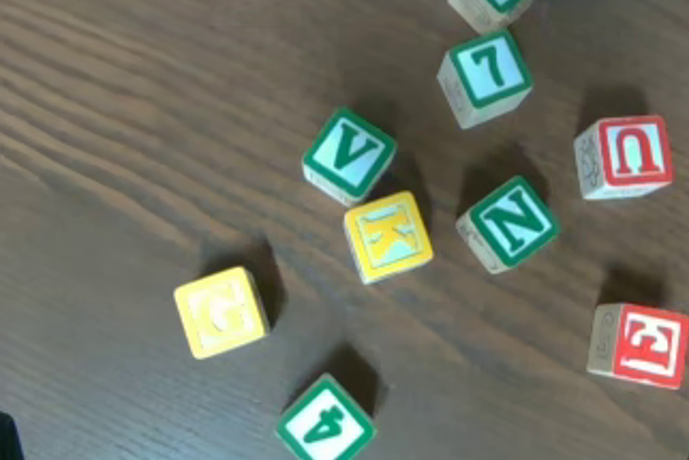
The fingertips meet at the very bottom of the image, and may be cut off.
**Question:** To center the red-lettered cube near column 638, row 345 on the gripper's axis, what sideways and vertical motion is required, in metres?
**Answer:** Right 0.118m and down 0.103m.

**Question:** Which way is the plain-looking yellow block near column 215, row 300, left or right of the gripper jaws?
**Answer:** Left.

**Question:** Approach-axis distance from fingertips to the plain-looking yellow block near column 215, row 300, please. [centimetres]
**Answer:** 16.6cm.

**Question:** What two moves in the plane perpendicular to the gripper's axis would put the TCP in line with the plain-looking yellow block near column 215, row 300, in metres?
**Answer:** Left 0.055m and down 0.085m.

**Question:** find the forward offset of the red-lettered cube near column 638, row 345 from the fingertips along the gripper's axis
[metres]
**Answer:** 0.159m.

